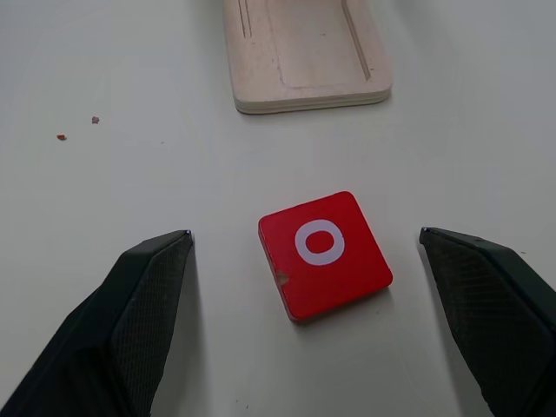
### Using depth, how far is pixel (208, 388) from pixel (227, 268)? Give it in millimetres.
33

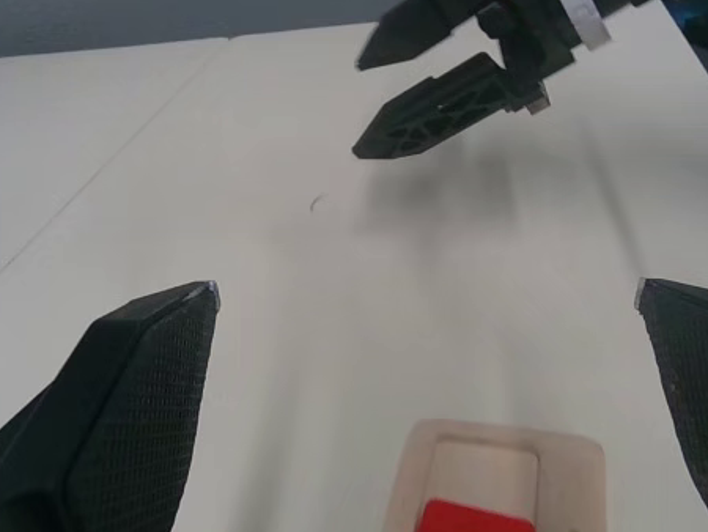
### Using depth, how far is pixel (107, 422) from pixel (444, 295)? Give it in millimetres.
205

